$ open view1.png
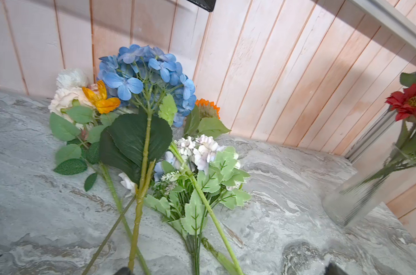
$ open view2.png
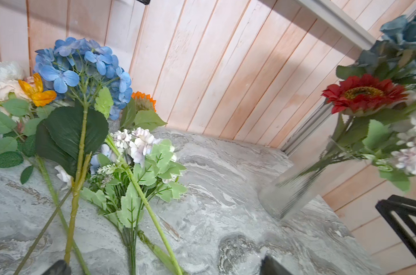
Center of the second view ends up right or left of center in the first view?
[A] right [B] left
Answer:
A
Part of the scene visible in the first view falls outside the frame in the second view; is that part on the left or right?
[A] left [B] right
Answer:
A
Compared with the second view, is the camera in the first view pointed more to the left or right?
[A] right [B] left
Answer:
B
